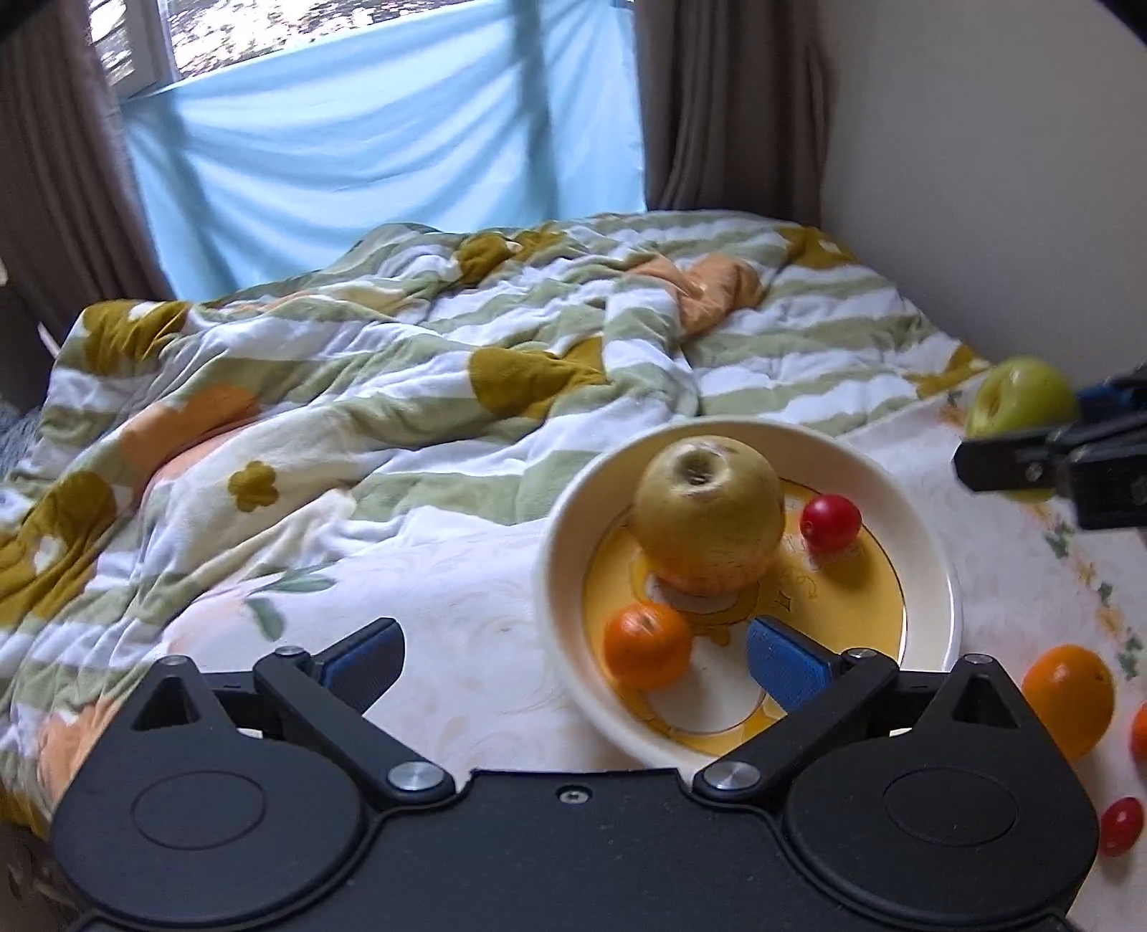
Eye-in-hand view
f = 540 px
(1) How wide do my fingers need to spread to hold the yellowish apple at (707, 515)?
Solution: Approximately 0.066 metres
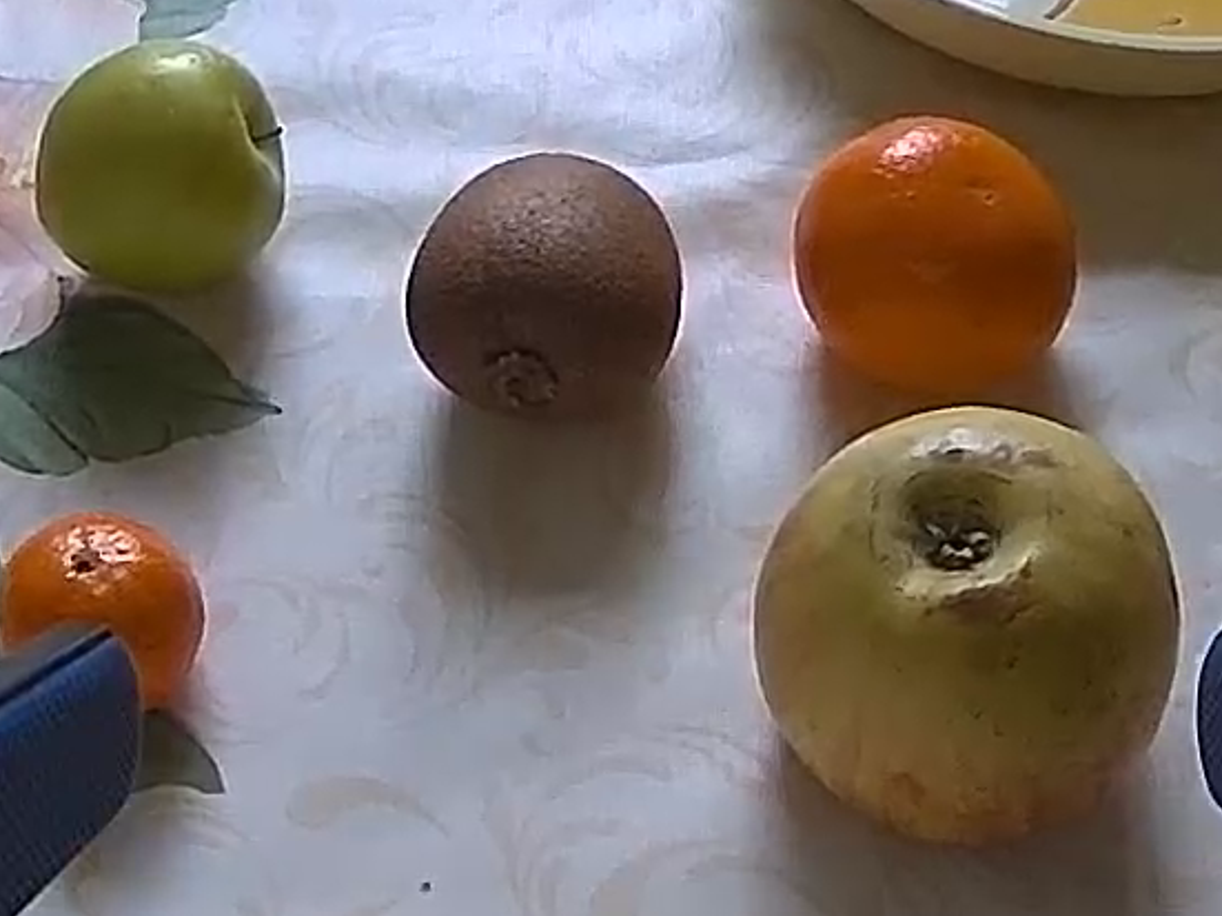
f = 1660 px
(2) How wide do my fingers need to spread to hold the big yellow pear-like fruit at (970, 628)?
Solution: Approximately 0.067 metres
